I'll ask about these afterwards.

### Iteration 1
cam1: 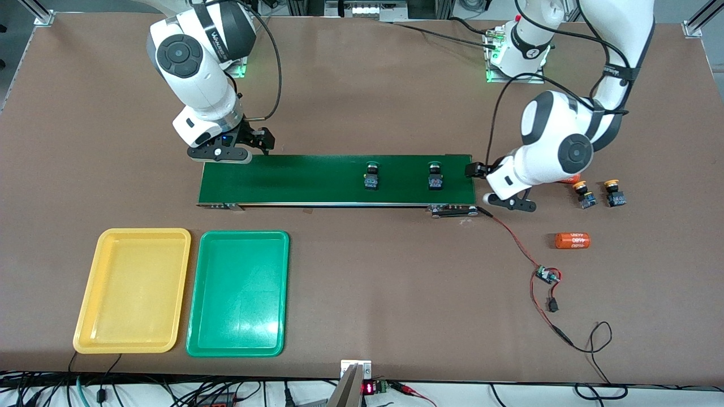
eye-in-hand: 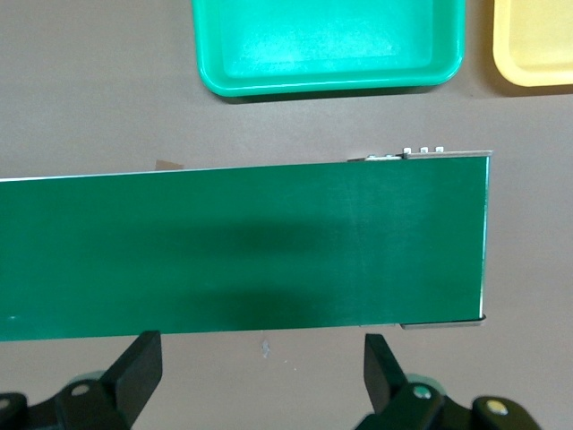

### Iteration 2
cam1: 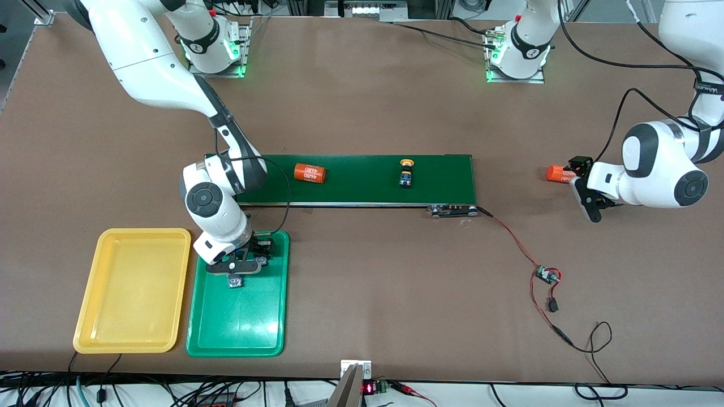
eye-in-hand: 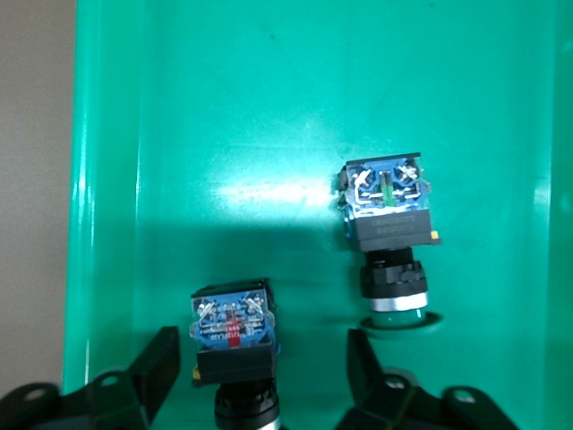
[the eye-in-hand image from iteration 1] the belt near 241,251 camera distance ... 12 inches
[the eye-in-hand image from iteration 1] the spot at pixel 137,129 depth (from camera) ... 14 inches
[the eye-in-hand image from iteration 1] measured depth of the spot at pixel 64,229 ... 12 inches
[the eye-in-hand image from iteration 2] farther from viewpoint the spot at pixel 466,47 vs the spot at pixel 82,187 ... the spot at pixel 466,47
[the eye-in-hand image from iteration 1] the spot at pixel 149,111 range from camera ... 14 inches
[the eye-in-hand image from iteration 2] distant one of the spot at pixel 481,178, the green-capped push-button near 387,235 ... the spot at pixel 481,178
